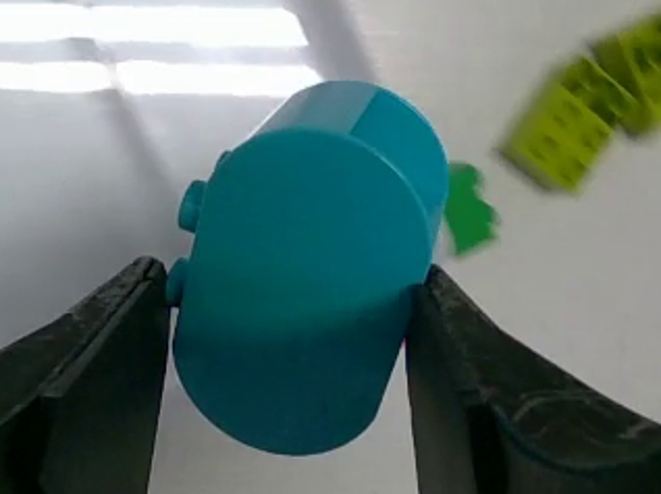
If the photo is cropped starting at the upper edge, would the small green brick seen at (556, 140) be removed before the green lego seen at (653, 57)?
no
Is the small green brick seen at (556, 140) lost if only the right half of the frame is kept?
no
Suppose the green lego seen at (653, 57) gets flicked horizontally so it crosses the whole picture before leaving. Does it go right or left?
left
